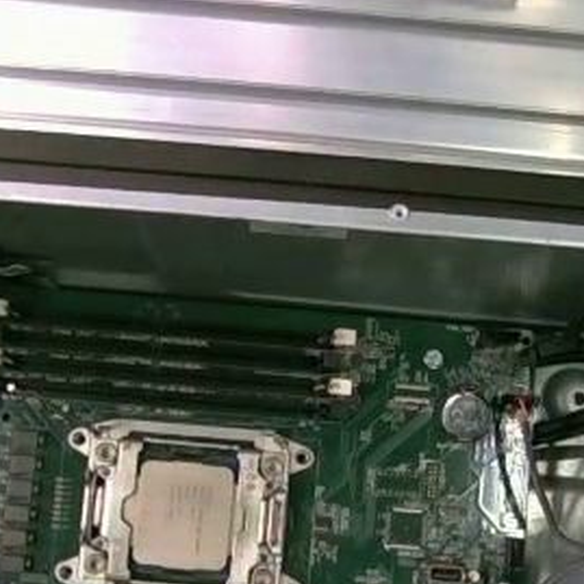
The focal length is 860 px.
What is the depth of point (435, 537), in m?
0.360
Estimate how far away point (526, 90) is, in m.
0.399
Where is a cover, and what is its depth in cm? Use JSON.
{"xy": [259, 513], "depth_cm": 35.3}
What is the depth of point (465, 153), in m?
0.396
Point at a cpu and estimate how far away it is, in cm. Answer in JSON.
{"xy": [179, 513], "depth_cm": 35.2}
